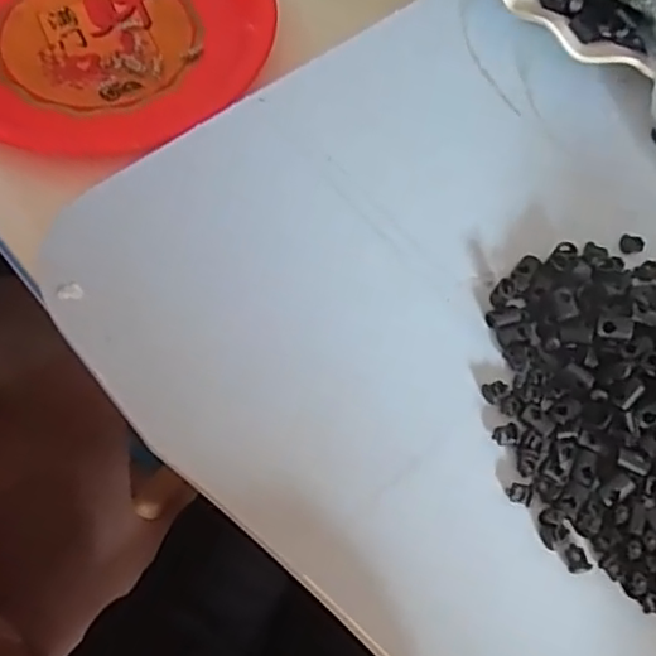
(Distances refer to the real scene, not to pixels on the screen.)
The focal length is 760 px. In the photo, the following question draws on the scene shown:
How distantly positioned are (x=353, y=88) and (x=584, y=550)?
0.26 m

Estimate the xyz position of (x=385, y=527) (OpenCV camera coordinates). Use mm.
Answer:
(24, 85, 328)

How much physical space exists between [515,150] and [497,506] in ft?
0.64

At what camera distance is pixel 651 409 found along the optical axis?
13.41 inches

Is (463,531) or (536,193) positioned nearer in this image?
(463,531)

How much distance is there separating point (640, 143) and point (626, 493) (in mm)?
196

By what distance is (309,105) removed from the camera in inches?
15.80

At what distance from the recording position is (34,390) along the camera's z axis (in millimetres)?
962

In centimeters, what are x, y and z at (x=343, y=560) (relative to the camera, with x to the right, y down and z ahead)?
(0.6, 9.6, 31.9)

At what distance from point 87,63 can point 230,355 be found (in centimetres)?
25.5

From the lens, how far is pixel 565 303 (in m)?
0.36

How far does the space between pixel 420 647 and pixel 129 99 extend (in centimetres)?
36.0

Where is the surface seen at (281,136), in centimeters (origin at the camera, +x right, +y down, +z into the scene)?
(-2.4, -9.9, 39.0)

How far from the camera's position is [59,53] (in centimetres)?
48.1

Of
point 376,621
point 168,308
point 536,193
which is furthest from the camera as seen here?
point 536,193

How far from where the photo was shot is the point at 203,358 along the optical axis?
1.119 ft

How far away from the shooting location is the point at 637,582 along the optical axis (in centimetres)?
32.2

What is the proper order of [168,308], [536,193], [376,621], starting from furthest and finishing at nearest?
[536,193] > [168,308] > [376,621]

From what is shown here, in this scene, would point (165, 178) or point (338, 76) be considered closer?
point (165, 178)

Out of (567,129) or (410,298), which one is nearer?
(410,298)

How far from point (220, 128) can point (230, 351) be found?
0.12 metres

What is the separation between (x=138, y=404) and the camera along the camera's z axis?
326 millimetres

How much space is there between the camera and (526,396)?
353 mm
